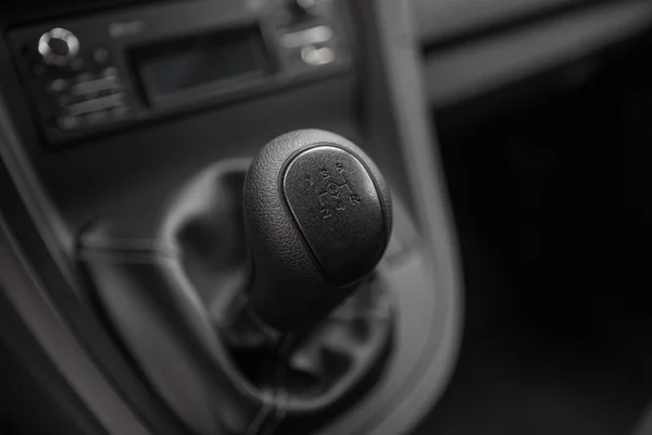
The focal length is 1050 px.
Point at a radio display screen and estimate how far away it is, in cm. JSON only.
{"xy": [201, 62], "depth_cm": 60.7}
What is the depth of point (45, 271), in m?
0.542
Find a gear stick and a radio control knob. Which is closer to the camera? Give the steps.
Gear stick: at (311, 226), depth ~ 44.3 cm
Radio control knob: at (58, 47), depth ~ 54.9 cm
Comparison: 44.3 < 54.9
Closer to the camera: gear stick
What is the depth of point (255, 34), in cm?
62.9
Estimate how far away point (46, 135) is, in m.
0.553
